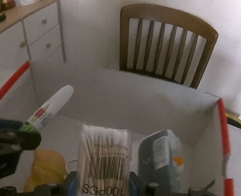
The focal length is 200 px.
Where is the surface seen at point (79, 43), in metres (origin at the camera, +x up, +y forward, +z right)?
(0.312, 1.074, -0.226)

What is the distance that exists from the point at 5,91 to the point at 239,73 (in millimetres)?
1052

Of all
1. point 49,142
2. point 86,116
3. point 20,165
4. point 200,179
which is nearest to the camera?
point 200,179

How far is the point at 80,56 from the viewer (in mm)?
1123

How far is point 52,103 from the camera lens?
198 millimetres

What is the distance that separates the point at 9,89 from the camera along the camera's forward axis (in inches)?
9.03

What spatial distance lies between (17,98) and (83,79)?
9.8cm

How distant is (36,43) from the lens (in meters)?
0.827

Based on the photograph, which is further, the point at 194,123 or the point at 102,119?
the point at 102,119

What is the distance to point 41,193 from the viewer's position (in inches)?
2.99

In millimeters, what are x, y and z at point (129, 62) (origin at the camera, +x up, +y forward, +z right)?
(188, 1036, 48)

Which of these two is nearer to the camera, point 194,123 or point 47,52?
point 194,123

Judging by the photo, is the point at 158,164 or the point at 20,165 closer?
the point at 158,164

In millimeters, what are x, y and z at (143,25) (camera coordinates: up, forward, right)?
(352, 904, 112)

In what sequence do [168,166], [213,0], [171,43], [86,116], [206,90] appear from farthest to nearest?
[206,90]
[171,43]
[213,0]
[86,116]
[168,166]

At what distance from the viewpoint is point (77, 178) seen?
12.0 centimetres

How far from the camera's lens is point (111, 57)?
1080mm

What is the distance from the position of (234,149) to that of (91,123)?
0.258m

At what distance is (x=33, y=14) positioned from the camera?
74.7 centimetres

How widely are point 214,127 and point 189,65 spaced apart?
2.471 ft

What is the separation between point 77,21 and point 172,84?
2.923 ft

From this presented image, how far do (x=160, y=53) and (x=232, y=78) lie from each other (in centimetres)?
41.6

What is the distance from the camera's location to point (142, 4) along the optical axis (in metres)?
0.826
